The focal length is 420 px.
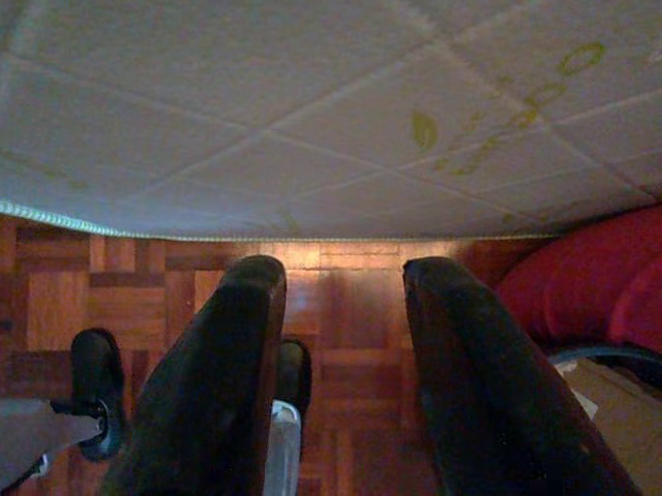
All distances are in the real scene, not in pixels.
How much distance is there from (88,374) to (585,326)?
673 mm

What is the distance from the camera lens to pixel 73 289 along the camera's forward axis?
2.192ft

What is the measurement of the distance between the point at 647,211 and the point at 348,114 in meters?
0.32

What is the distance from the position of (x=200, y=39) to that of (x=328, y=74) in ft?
0.17

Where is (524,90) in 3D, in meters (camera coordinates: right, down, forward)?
(0.087, -0.069, 0.184)

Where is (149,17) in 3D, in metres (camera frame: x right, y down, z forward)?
(-0.058, -0.073, 0.131)

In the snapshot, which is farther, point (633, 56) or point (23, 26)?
point (633, 56)

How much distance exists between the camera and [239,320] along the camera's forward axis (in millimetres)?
69

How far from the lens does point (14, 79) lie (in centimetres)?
16.4

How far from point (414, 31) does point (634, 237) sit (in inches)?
12.42

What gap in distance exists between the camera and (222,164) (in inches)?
10.56

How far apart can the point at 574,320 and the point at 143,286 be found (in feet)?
1.97

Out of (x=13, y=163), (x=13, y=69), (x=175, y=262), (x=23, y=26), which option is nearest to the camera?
(x=23, y=26)

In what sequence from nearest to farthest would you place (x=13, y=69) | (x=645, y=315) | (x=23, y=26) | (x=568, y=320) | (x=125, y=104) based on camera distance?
(x=23, y=26), (x=13, y=69), (x=125, y=104), (x=645, y=315), (x=568, y=320)

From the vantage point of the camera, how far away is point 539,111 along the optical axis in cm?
20.4

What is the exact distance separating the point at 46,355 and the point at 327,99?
2.332ft

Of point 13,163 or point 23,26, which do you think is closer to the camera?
point 23,26

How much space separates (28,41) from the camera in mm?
141

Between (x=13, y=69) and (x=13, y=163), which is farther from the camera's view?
(x=13, y=163)

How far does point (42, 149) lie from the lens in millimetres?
241

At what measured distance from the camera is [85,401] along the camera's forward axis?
0.63 m

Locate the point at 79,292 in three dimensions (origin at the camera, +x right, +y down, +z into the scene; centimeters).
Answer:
(-41.0, 7.8, 66.8)

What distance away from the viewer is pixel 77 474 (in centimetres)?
66.7
